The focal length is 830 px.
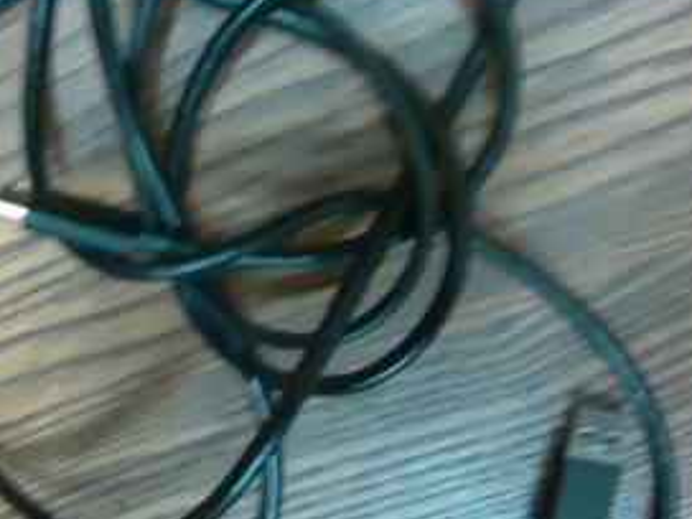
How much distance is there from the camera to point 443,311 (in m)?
0.184

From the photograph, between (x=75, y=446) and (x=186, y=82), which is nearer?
(x=186, y=82)

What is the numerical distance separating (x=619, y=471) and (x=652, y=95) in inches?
3.38

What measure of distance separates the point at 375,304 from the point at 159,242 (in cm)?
5.2

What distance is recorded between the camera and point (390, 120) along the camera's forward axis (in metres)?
0.185

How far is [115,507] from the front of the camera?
0.673 feet

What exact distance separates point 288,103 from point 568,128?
61mm

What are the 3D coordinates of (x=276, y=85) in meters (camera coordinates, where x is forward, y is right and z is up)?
(0.183, -0.016, 0.038)

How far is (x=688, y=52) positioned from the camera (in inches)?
7.17

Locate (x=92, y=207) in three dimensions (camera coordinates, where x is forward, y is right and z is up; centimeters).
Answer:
(18.9, -5.9, 1.2)

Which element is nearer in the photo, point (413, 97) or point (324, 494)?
point (413, 97)

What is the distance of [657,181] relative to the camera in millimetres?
188

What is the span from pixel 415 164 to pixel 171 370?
76 mm

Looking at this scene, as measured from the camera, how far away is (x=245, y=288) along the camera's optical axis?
0.632 ft

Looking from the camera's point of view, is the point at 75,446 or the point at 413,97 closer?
the point at 413,97

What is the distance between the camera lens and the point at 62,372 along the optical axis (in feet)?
0.648

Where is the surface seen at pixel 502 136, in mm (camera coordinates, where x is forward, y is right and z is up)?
(181, 33, 26)

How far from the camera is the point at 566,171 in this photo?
187 millimetres

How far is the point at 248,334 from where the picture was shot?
0.191 metres

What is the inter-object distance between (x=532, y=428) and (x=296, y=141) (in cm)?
8.8
